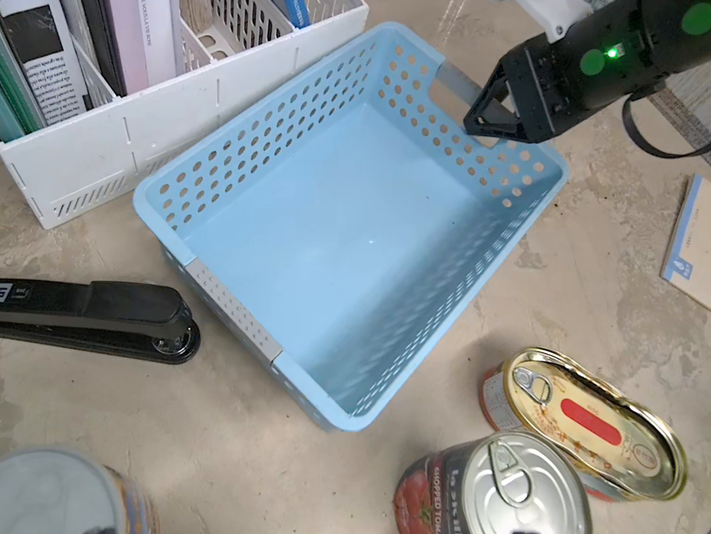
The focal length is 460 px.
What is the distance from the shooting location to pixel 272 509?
303mm

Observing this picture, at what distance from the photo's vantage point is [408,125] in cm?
48.5

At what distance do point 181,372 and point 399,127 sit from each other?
317 millimetres

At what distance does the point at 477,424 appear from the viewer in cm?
37.0

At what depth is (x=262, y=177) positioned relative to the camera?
411mm

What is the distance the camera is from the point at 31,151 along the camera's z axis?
28.8 centimetres

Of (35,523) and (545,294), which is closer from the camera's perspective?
(35,523)

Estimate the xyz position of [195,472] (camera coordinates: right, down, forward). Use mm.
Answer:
(-112, 133, 301)

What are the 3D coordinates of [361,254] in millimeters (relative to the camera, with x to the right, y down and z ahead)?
(3, -10, 413)

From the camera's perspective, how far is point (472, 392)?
0.38m

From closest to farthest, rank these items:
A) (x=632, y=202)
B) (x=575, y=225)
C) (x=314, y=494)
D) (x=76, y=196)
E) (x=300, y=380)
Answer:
(x=300, y=380) < (x=314, y=494) < (x=76, y=196) < (x=575, y=225) < (x=632, y=202)

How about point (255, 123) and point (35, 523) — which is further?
point (255, 123)

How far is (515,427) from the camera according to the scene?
349mm

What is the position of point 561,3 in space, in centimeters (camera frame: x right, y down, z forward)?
(14.3, -17.2, 34.6)

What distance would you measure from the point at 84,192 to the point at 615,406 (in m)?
0.44

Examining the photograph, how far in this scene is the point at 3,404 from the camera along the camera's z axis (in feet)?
0.95

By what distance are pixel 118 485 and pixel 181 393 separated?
0.15 metres

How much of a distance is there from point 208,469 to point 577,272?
1.254ft

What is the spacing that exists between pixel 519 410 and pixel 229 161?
0.28 m

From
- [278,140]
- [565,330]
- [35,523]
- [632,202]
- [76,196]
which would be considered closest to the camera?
[35,523]

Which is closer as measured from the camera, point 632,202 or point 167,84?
point 167,84

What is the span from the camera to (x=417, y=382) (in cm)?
37.5

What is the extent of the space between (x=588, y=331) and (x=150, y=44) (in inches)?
17.39
